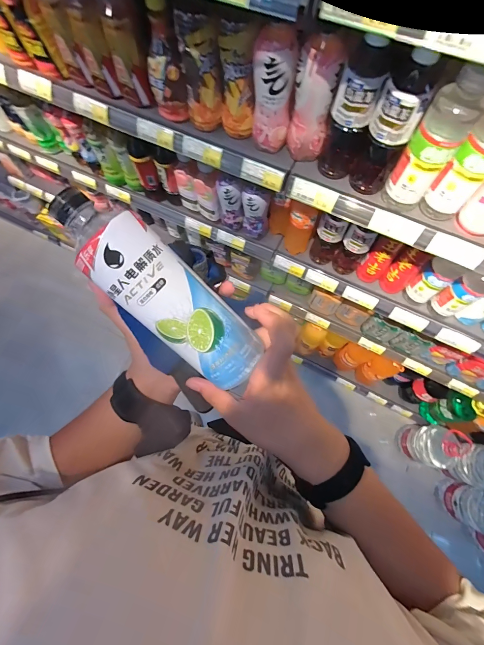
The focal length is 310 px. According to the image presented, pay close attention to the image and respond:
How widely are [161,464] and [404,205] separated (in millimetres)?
554

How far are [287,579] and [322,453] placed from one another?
4.31 inches

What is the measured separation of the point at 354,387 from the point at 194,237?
953mm

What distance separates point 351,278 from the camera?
31.88 inches

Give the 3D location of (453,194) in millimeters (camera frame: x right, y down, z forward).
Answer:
(325, -197, 472)

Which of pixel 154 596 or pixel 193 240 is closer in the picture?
pixel 154 596

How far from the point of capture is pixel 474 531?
4.099 ft

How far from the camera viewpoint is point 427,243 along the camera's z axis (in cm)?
53.8

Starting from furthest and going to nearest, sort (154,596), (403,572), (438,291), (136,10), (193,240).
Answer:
1. (193,240)
2. (438,291)
3. (136,10)
4. (403,572)
5. (154,596)

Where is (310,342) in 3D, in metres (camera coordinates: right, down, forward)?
(0.283, 0.083, 1.275)

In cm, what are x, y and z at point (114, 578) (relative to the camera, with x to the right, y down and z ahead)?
(-7.4, 14.8, 17.7)

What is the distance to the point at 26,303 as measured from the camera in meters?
1.70

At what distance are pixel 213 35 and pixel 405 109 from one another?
0.989ft

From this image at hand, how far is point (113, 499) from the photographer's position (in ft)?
0.76

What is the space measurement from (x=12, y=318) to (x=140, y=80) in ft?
5.26

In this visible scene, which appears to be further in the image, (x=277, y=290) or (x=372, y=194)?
(x=277, y=290)

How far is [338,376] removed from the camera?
139.2cm

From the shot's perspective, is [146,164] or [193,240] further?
[193,240]

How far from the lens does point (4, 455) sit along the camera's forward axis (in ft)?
1.04

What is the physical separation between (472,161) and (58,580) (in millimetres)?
602

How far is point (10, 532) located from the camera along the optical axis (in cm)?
19.4

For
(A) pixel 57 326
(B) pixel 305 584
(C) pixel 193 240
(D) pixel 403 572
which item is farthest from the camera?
(A) pixel 57 326

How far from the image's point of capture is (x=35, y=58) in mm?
634
